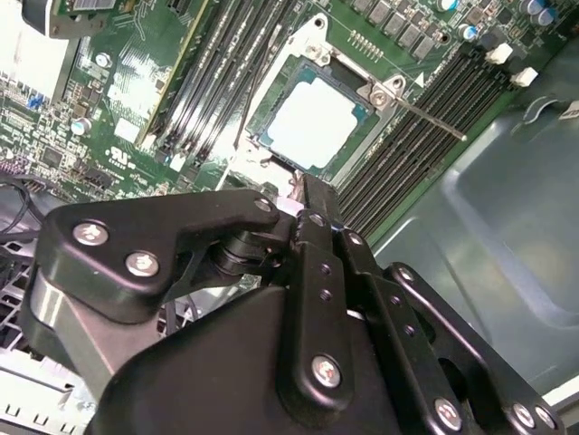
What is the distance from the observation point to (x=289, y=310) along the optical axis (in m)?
0.079

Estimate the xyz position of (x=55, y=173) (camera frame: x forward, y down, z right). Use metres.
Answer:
(0.246, -0.029, -0.161)

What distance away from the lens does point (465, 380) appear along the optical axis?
94 millimetres

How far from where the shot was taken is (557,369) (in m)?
0.121

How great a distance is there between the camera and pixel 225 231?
100 mm

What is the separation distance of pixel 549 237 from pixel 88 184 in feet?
0.900

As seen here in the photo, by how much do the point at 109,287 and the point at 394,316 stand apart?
6.4 cm

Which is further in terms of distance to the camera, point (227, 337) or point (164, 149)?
point (164, 149)

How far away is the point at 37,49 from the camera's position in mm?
196

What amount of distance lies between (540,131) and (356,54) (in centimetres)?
10.8

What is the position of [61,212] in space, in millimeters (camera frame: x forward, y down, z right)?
(70, -1, -45)

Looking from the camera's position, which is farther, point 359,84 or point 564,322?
point 359,84

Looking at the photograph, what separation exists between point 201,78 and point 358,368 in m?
0.187

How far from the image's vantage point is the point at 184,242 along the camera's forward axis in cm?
8.7

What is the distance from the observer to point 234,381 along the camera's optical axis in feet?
0.199

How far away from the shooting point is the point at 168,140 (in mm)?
220

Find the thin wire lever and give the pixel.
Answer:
(443, 125)

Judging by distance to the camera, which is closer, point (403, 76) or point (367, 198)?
point (403, 76)
